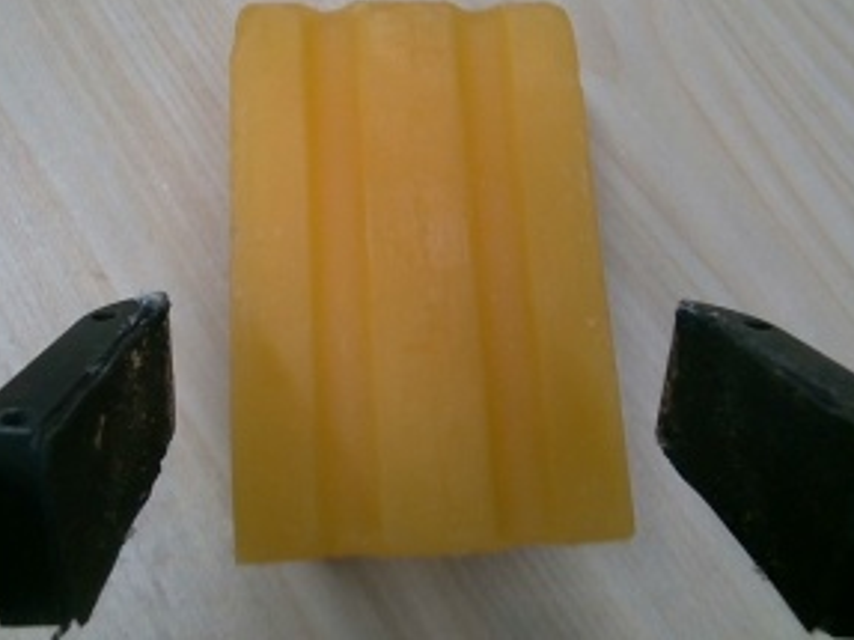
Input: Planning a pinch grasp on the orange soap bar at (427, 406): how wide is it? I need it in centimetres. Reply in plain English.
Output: Side to side, the width of the orange soap bar at (427, 406) is about 7.0 cm.
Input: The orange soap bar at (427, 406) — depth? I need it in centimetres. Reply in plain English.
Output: The orange soap bar at (427, 406) is at a depth of 11.7 cm.
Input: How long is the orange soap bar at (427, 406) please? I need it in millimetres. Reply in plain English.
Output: Along its longest axis, the orange soap bar at (427, 406) measures 105 mm.
